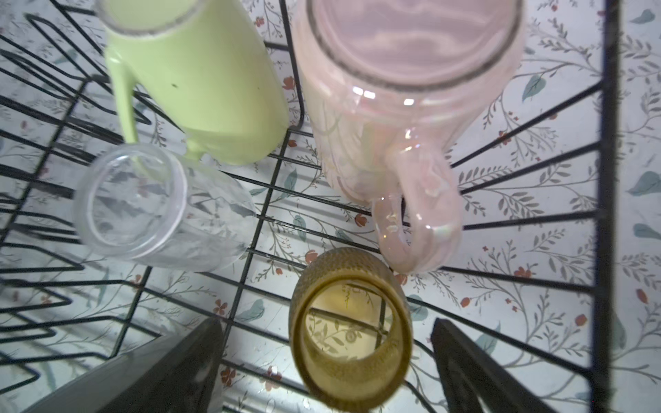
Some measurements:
Q1. Tell me whether the jaws would still fall short of the pink mug at (407, 66) once pushed 4 centimetres along their axis.
A1. Nope

Q2. how to center the jaws on the pink mug at (407, 66)? left or right, up or down, how much
Answer in a sentence.
A2. 3 centimetres to the right and 9 centimetres up should do it.

Q3. Along the gripper's forward direction, how far do the fingertips have left to the yellow-green mug at (187, 48)? Tell me briefly.
A3. 7 centimetres from the fingertips.

Q4. left shift needed to align gripper with the yellow-green mug at (187, 48)?
A4. Yep

Q5. In the gripper's own coordinates, how far up or down is the yellow-green mug at (187, 48) from its approach axis? Tell me briefly.
A5. 10 centimetres up relative to the gripper axis.

